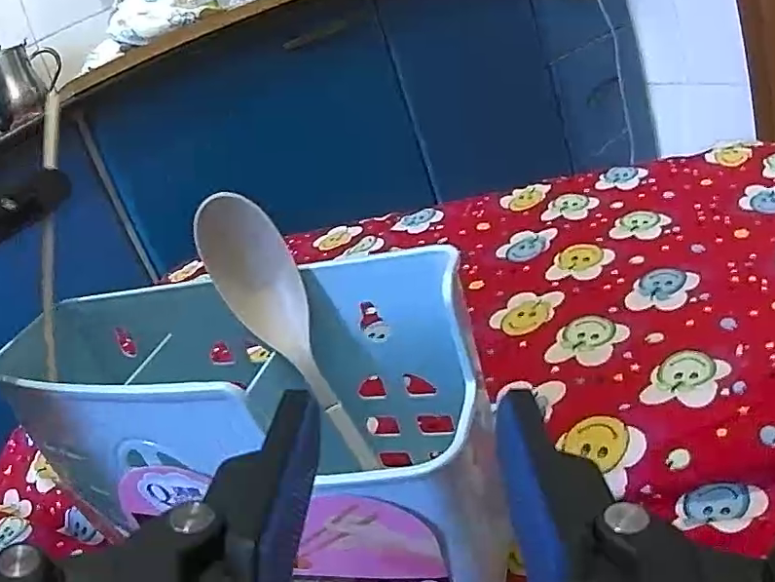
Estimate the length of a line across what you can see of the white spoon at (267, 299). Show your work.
Physical size ≈ 8.7 cm
Edge pixels: (214, 195), (333, 426)
Apparent size = √((333 − 214)² + (426 − 195)²) = 260 px
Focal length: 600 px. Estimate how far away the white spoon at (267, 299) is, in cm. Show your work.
Distance from the camera = focal length × physical size / apparent size = 600 × 8.7 / 260 = 20.1 cm
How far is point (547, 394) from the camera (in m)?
0.25
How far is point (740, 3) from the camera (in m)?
1.08
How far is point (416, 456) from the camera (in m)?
0.23
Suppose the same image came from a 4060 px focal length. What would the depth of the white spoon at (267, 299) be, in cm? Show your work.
Distance from the camera = focal length × physical size / apparent size = 4060 × 8.7 / 260 = 135.9 cm
